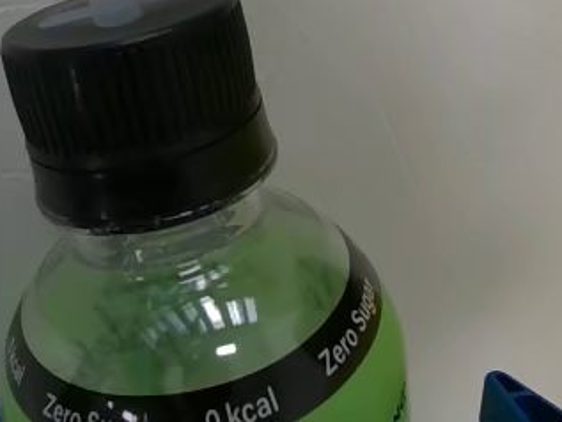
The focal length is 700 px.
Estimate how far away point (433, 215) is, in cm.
16.6
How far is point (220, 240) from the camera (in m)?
0.09
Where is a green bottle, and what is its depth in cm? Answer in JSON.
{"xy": [215, 419], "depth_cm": 8.2}
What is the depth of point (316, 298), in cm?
9.1
